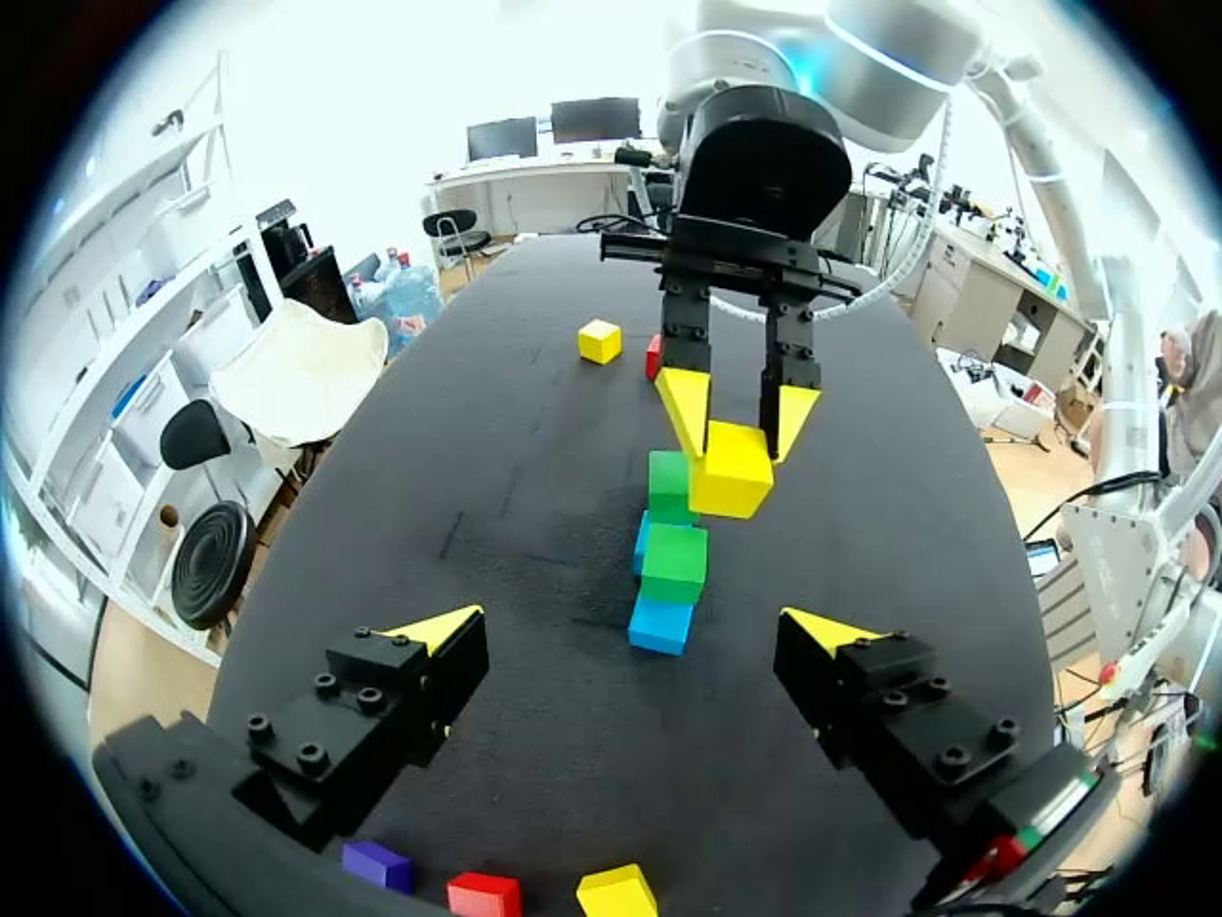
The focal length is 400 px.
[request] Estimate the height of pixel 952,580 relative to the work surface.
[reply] roughly 0.0cm
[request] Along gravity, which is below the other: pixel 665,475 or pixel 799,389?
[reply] pixel 665,475
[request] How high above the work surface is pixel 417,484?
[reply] roughly 0.0cm
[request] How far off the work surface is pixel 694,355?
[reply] roughly 13.5cm
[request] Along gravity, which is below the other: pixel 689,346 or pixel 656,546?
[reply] pixel 656,546
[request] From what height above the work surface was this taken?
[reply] roughly 23.4cm
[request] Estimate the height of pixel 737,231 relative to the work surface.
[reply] roughly 17.9cm
